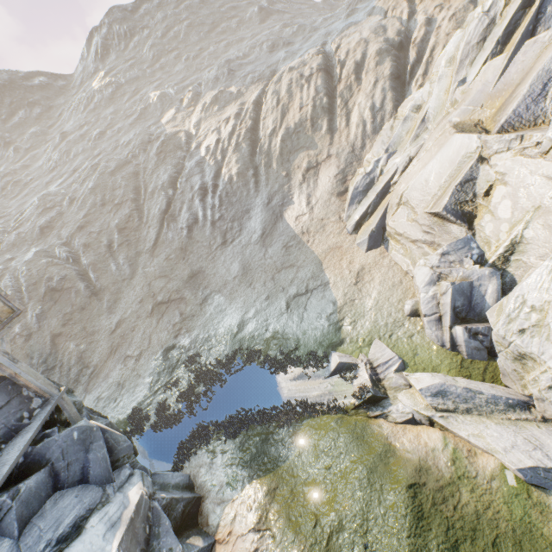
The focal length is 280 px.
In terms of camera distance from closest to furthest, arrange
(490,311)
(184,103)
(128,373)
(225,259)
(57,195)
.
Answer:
(490,311) → (128,373) → (225,259) → (57,195) → (184,103)

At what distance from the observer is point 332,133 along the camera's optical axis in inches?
1051

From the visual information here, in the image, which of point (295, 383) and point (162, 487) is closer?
point (162, 487)

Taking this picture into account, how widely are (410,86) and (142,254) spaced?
98.9 ft

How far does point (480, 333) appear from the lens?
11.0m

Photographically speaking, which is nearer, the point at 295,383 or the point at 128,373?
the point at 295,383

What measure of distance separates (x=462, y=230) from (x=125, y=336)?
25237 mm

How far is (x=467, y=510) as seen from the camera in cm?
762

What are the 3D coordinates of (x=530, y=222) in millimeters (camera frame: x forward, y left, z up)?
(10688, -9836, 2054)

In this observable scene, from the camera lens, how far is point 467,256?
12.4m

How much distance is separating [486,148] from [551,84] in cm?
286

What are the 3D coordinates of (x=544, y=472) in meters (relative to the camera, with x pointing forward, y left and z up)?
(7.52, -7.32, -5.35)

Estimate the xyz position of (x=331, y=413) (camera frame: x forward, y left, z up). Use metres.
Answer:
(12.14, -2.45, -6.05)

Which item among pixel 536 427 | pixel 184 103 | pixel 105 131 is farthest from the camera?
pixel 105 131

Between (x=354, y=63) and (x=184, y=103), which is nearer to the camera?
(x=354, y=63)

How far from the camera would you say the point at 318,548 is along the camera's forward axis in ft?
26.8

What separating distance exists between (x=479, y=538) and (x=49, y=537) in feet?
39.2

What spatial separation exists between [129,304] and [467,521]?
2680cm

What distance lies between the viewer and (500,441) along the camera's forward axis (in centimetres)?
849

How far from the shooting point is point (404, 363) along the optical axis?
40.7 ft

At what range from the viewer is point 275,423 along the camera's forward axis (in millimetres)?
13031

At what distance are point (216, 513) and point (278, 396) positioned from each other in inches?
210

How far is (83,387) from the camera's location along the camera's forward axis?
22062 mm
